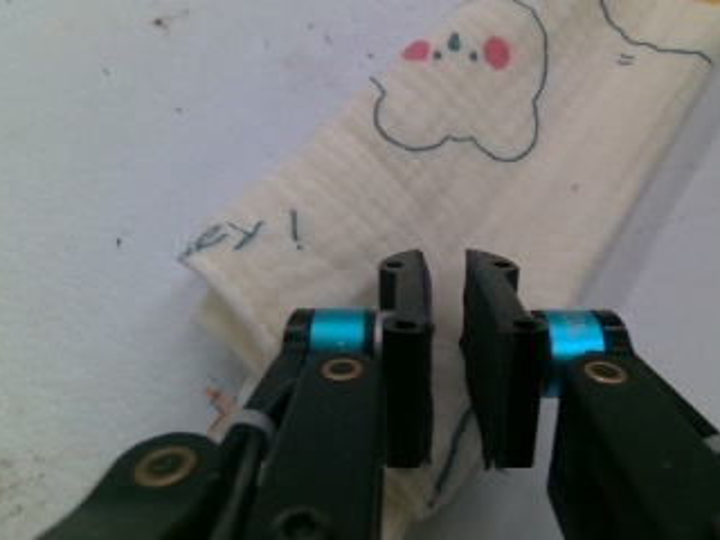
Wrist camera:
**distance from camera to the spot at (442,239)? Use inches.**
4.3 inches

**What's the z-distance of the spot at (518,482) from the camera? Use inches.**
3.9 inches

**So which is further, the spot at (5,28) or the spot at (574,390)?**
The spot at (5,28)

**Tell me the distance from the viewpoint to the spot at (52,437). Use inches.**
4.4 inches

